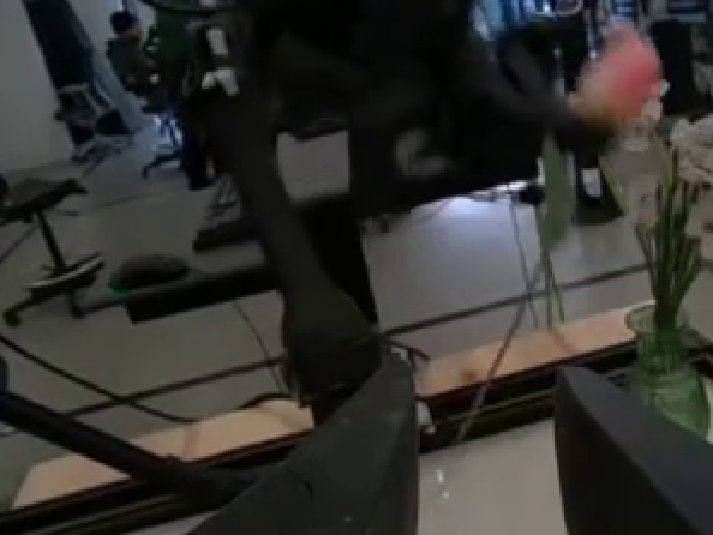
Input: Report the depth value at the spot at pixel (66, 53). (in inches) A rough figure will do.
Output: 220 inches
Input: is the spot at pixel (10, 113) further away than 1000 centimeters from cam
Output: no
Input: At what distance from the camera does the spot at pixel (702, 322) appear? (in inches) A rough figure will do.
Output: 100 inches
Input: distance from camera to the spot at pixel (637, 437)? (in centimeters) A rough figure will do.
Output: 8 centimeters
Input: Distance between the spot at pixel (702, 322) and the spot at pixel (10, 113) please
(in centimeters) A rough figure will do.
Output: 489 centimeters
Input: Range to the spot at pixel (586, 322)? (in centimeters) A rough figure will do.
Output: 90 centimeters
